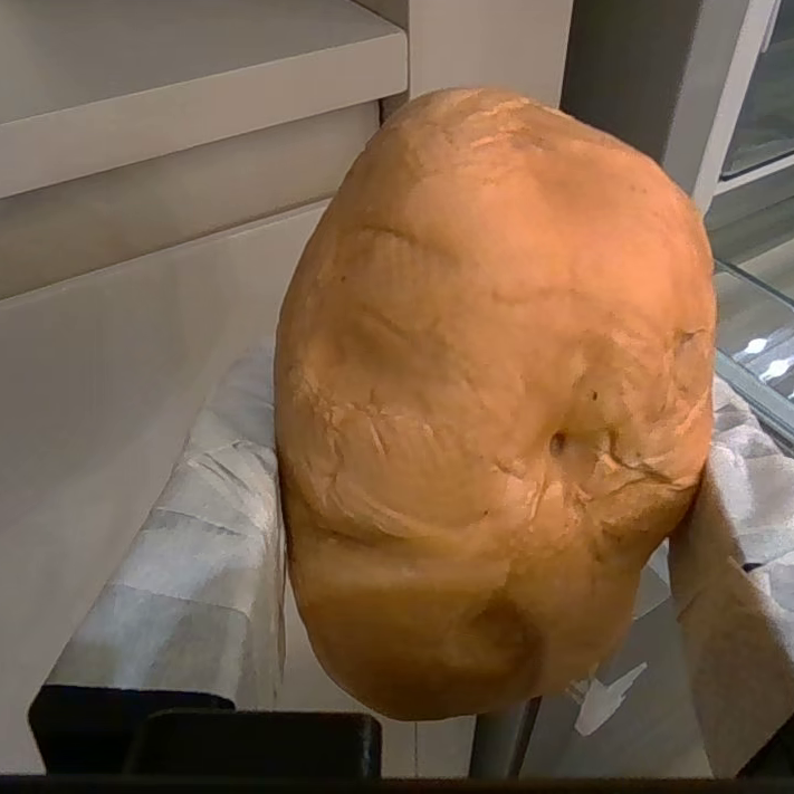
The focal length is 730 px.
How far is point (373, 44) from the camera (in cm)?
22.2
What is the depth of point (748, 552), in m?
0.097
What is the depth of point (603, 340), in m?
0.099
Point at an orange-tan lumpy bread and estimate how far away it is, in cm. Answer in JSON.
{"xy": [490, 393], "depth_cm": 9.7}
